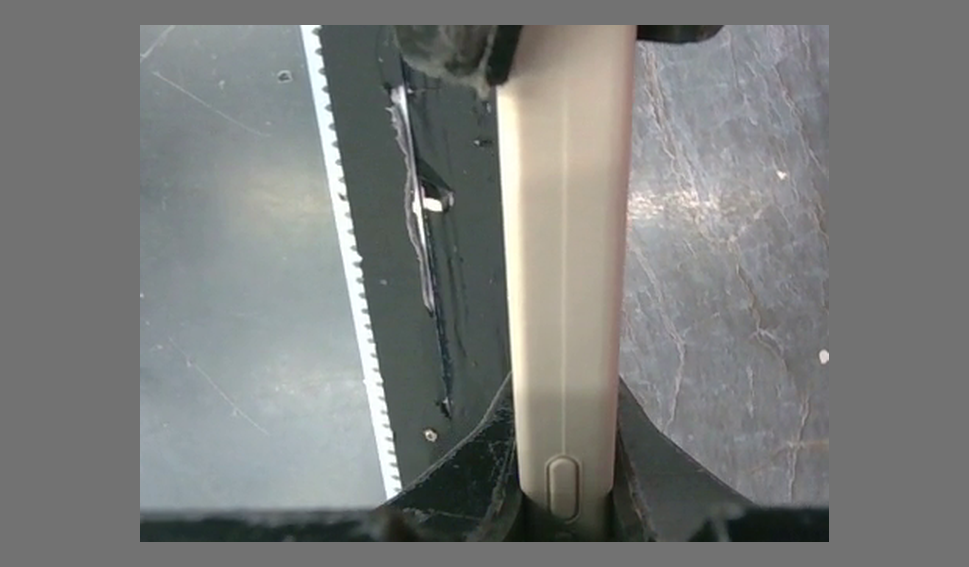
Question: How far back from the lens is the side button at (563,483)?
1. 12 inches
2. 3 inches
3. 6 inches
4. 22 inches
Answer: 2

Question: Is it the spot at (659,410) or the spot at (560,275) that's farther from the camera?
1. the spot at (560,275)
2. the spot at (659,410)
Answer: 2

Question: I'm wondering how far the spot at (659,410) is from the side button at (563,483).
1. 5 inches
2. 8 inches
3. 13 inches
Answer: 3

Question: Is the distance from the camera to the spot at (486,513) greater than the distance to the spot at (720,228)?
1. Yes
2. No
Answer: 2

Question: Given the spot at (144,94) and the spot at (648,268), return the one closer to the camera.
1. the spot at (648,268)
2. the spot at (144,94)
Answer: 1

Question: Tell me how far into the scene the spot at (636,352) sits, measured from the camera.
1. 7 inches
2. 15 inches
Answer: 2

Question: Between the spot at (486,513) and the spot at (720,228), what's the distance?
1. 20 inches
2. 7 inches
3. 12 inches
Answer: 3

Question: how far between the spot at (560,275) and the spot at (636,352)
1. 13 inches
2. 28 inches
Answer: 1

